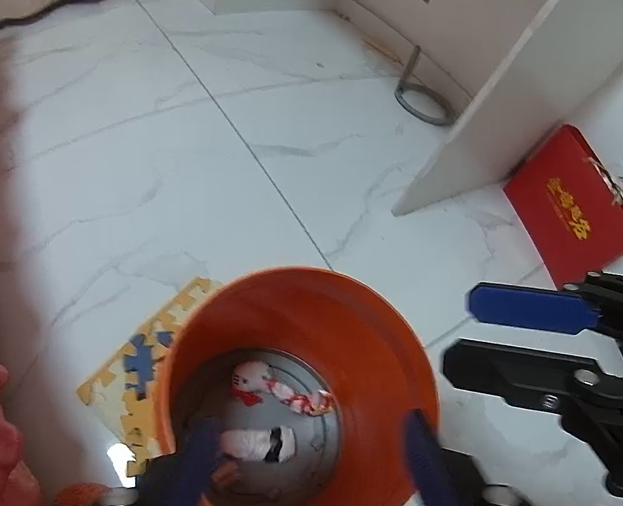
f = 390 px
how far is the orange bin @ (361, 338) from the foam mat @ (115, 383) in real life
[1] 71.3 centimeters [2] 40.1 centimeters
2
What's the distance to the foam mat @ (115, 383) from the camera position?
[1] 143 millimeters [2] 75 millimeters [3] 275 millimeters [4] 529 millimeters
4
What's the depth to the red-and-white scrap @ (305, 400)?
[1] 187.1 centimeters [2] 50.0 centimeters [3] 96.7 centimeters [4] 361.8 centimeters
2
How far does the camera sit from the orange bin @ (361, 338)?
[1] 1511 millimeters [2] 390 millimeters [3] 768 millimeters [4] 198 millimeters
2
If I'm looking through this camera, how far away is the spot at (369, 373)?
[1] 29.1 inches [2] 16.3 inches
2
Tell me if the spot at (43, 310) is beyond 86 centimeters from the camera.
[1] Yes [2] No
2
